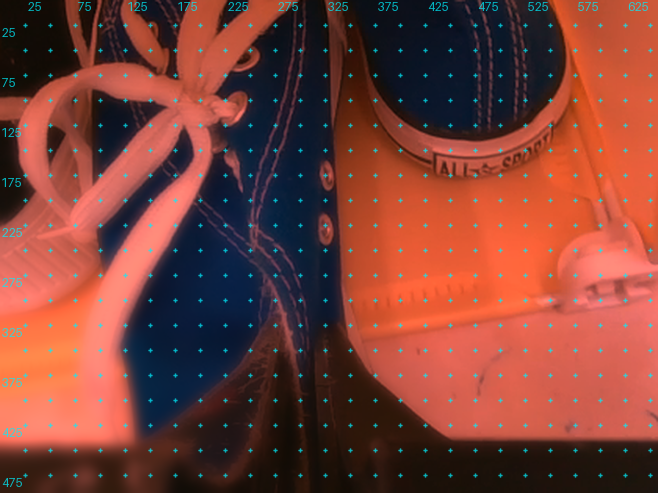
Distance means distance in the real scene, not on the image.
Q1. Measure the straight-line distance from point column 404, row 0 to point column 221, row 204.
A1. approx. 0.078 m

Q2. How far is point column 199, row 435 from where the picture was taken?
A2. approx. 0.085 m

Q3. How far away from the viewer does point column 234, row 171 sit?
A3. approx. 0.159 m

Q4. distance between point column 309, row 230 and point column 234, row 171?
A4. approx. 0.027 m

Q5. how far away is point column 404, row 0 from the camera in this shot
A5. approx. 0.176 m

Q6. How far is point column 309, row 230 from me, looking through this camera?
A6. approx. 0.149 m

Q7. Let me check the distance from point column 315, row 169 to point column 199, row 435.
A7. approx. 0.087 m

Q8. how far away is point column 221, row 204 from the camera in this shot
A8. approx. 0.164 m

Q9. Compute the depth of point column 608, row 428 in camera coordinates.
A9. approx. 0.174 m

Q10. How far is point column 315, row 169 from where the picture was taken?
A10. approx. 0.157 m

